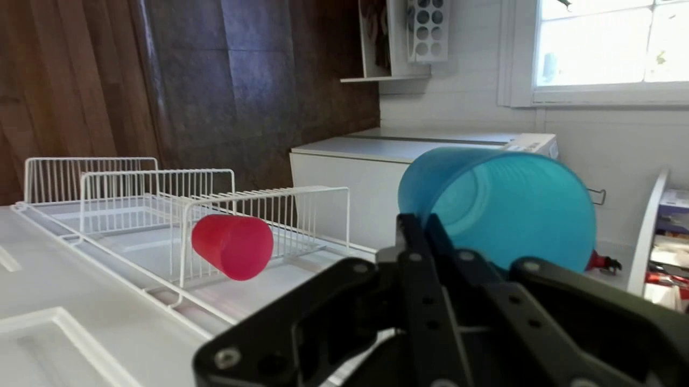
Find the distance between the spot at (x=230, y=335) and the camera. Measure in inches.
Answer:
The depth is 3.6 inches.
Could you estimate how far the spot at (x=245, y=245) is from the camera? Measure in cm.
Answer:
Roughly 47.9 centimetres.
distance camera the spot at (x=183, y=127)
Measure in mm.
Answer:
Close to 1281 millimetres.
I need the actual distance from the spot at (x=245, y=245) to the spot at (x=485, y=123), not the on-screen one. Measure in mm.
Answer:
That's roughly 1557 millimetres.
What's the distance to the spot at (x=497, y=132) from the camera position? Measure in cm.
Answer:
Around 170.5 centimetres.
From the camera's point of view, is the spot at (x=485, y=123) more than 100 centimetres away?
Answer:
yep
